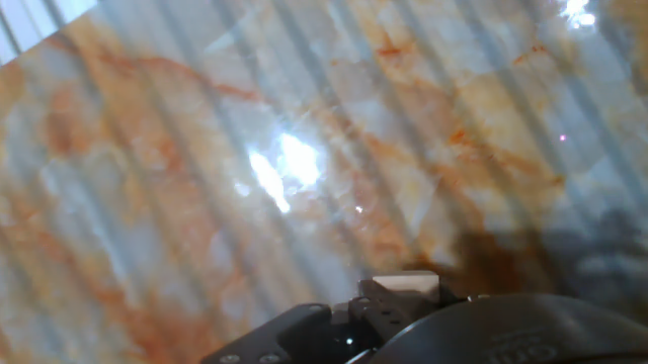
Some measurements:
Work out how far pixel x=172, y=109 is from pixel x=10, y=345. Use cm.

25.6 centimeters

Looking at this photo, what's the depth of pixel x=264, y=37? Use cm.

39.7 centimeters

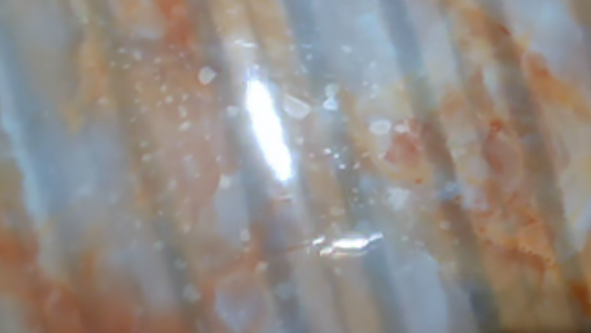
Work out how far pixel x=231, y=310 is from pixel x=299, y=253. Use cm.

4.2 centimeters

Looking at this photo, what's the depth of pixel x=180, y=250? Use cm.

40.1 centimeters

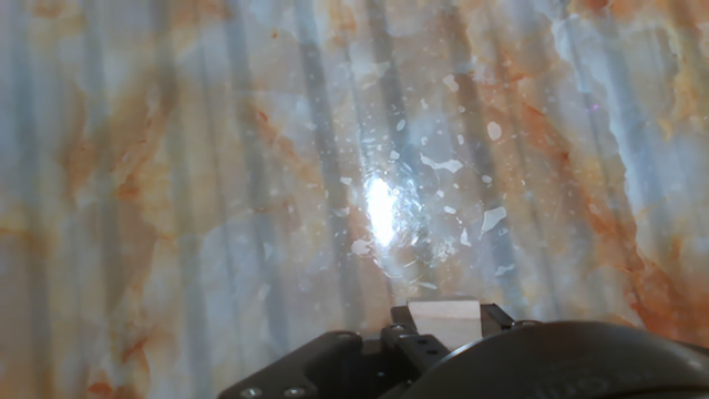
Work out how far pixel x=135, y=109 is from pixel x=129, y=370. Use cm.

15.5 centimeters

Looking at this photo, what's the depth of pixel x=627, y=122? Use cm.

29.8 centimeters

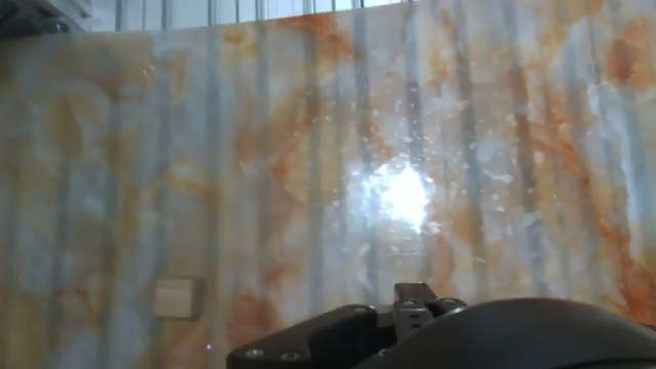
Work out how far pixel x=575, y=157 is from pixel x=447, y=235. Use cm.

12.7 centimeters

Looking at this photo, what's the depth of pixel x=206, y=283? Use cm.

39.5 centimeters

